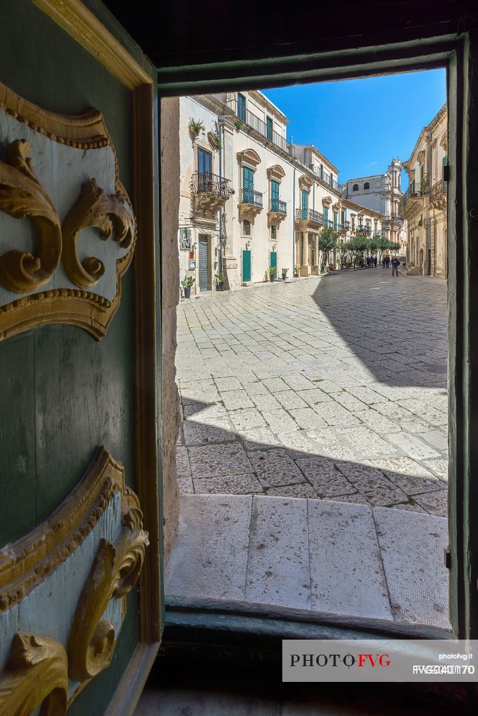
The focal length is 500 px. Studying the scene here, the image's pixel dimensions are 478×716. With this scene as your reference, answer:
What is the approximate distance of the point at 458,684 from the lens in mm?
1289

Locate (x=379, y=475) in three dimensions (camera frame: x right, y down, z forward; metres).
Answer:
(0.78, 0.66, 2.78)

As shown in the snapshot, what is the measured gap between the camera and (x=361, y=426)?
3662 mm

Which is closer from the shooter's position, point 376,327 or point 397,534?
point 397,534

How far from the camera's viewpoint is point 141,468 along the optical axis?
118 centimetres

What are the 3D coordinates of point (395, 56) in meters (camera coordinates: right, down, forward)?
(0.38, -0.74, 1.22)

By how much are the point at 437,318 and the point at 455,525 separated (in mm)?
8737

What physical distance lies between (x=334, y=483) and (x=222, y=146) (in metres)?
17.5

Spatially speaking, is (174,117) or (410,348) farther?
(410,348)

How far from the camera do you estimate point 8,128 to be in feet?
2.03

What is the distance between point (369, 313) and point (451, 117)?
9.66 metres

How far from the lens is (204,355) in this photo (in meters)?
6.32

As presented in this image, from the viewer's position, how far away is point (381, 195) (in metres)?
56.1

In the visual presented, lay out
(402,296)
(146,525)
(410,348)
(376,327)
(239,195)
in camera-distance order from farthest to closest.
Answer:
(239,195)
(402,296)
(376,327)
(410,348)
(146,525)

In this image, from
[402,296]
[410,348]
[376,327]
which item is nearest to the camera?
[410,348]

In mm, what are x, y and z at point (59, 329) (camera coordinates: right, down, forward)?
(-283, -45, 787)

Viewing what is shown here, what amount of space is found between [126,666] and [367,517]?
131cm

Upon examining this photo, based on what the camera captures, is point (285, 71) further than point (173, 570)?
No

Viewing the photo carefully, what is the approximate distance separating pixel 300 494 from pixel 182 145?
591 inches

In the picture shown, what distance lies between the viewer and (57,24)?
2.51ft

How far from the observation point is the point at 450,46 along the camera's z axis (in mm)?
1175

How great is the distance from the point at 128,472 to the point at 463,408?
82cm

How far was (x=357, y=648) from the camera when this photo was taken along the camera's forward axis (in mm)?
1387
